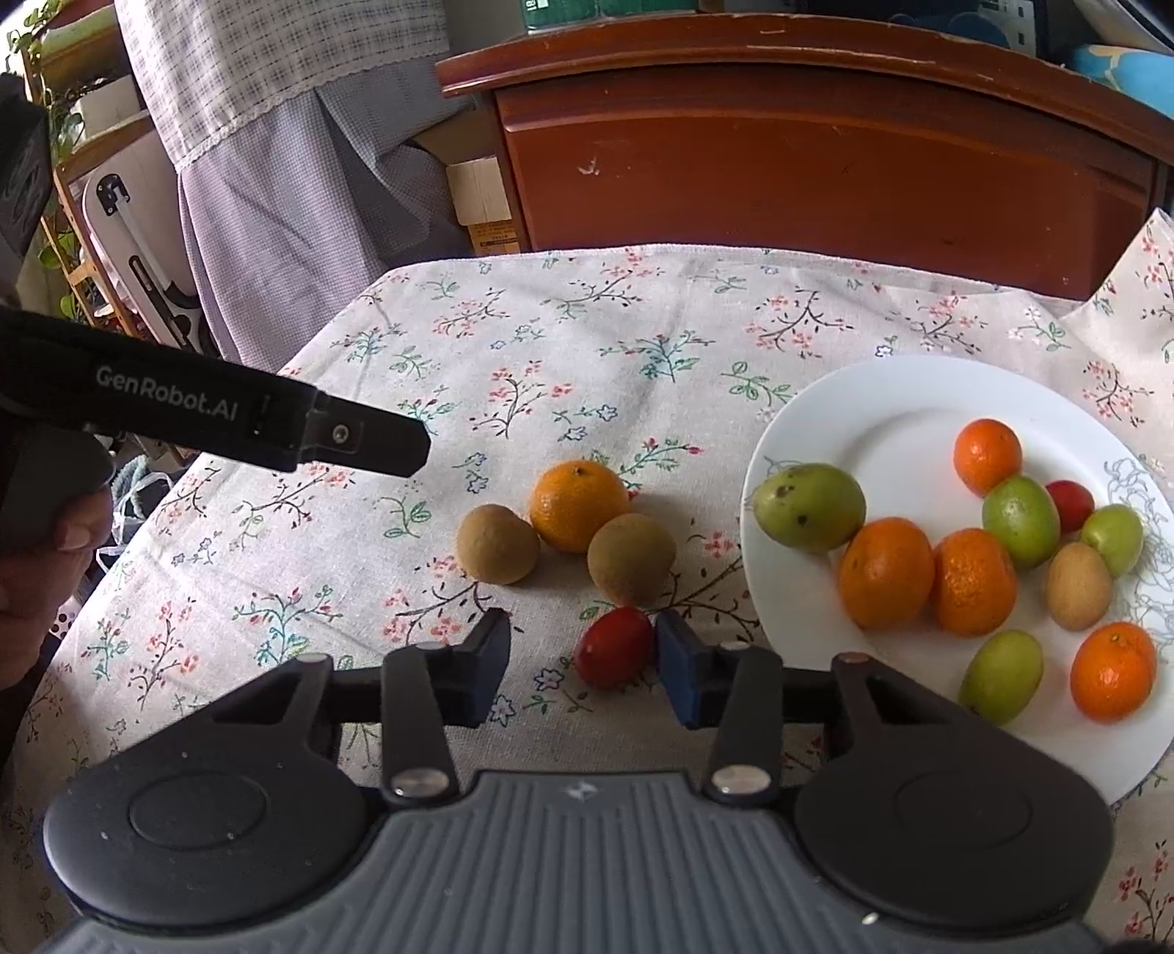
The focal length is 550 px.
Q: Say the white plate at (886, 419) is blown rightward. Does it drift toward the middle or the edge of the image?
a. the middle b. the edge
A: b
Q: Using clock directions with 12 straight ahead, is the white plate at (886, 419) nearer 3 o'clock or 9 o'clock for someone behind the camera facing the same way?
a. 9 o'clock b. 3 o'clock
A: b
